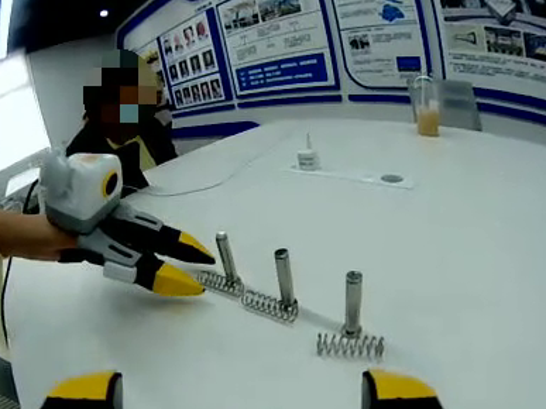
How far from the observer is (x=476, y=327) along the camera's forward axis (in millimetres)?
189

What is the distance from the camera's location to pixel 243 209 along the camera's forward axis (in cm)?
47.0

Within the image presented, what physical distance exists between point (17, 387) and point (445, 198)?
0.601m

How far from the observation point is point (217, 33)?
2.712 m

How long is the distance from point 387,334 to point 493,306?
112 mm

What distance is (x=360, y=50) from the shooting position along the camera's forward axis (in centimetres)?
198.2

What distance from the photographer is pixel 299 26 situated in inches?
85.47

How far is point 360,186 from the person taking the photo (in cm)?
48.4

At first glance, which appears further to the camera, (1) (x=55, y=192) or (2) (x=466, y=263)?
(2) (x=466, y=263)

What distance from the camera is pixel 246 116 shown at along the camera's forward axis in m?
3.040

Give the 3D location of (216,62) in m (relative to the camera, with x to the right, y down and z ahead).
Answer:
(-0.572, -1.554, 2.922)

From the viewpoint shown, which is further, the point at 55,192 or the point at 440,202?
the point at 440,202

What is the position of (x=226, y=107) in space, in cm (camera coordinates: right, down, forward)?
(-49.7, -108.5, 315.9)

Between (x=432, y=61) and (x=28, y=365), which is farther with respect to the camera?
(x=432, y=61)

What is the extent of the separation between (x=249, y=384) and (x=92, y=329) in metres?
0.184

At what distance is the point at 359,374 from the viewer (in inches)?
7.04

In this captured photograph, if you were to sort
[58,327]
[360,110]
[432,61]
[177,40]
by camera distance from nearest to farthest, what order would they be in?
1. [58,327]
2. [432,61]
3. [360,110]
4. [177,40]

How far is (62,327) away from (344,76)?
7.864ft

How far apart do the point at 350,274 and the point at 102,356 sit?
230mm

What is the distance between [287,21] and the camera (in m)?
2.213

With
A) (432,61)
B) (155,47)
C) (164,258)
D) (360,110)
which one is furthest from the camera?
(155,47)

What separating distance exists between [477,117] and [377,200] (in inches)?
57.23

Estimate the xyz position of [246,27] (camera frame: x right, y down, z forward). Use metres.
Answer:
(-0.212, -1.711, 2.481)
